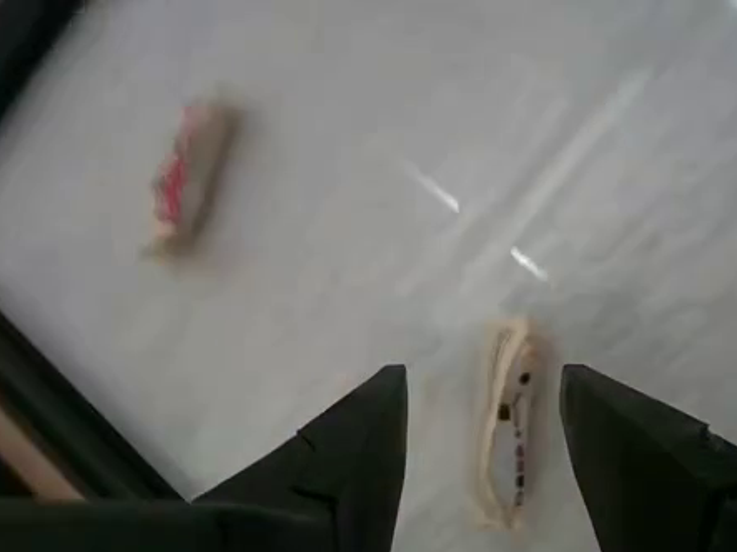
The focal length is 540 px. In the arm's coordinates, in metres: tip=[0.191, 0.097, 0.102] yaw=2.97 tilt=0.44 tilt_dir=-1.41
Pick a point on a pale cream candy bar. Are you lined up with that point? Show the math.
Pale cream candy bar: pixel (509, 423)
Spot straight below the gripper: (502, 370)
Error right in the image ~ 0.002 m
Error up in the image ~ -0.019 m
Image right, in the arm's axes = (cos(yaw), sin(yaw)) = (cos(2.97), sin(2.97)) = (-0.985, 0.171)
Image up, in the arm's axes = (-sin(yaw), cos(yaw)) = (-0.171, -0.985)
Move = error right * image right + error up * image up = 0.002 * (-0.985, 0.171) + (-0.019) * (-0.171, -0.985) = (0.001, 0.019) m
Target = tip + move = (0.191, 0.097) + (0.001, 0.019) = (0.192, 0.116) m
Distance to move = sqrt(0.001**2 + 0.019**2) = 0.019 m
Lined up (within 0.02 m)? 0.019 < 0.02, so yes
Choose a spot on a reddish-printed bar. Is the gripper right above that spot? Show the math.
Reddish-printed bar: pixel (192, 180)
Spot straight below the gripper: (502, 370)
Error right in the image ~ -0.127 m
Error up in the image ~ 0.078 m
Image right, in the arm's axes = (cos(yaw), sin(yaw)) = (cos(2.97), sin(2.97)) = (-0.985, 0.171)
Image up, in the arm's axes = (-sin(yaw), cos(yaw)) = (-0.171, -0.985)
Move = error right * image right + error up * image up = -0.127 * (-0.985, 0.171) + 0.078 * (-0.171, -0.985) = (0.112, -0.099) m
Target = tip + move = (0.191, 0.097) + (0.112, -0.099) = (0.303, -0.002) m
Distance to move = sqrt(0.112**2 + (-0.099)**2) = 0.149 m
Lined up (within 0.02 m)? 0.149 >= 0.02, so no
